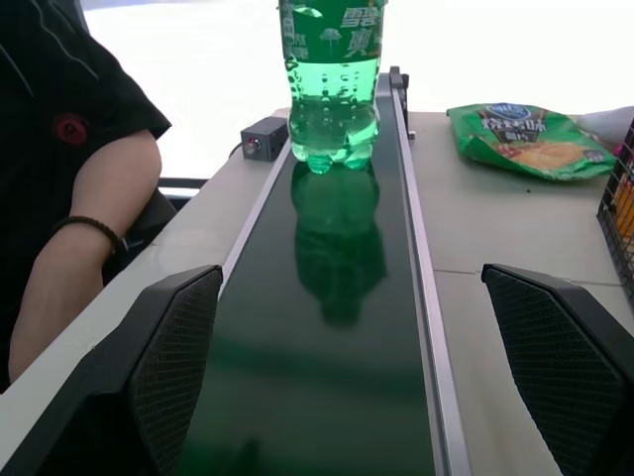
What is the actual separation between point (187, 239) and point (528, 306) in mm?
302

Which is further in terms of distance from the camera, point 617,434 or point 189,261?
point 189,261

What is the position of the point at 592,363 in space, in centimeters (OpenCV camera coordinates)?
(4.5, 2.0, 6.3)

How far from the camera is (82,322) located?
0.259m

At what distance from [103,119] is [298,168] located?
416mm

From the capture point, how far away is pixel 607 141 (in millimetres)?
417

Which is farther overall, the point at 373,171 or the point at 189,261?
the point at 189,261

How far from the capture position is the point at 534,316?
0.080 metres

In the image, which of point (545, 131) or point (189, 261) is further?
point (545, 131)

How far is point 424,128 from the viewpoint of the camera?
0.527 metres

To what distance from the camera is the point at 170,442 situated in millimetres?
68

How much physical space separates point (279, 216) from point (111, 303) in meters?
0.147

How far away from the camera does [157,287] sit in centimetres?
8.0

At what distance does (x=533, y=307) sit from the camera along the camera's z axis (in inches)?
3.16

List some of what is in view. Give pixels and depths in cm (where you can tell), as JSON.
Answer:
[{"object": "bottle", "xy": [332, 91]}, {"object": "loose chip bag", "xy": [524, 139], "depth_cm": 44.0}]

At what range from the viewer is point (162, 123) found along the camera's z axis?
623mm

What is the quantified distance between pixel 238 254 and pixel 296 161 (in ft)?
0.361

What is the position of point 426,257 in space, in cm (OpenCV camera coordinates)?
(5.1, 0.8, 17.9)
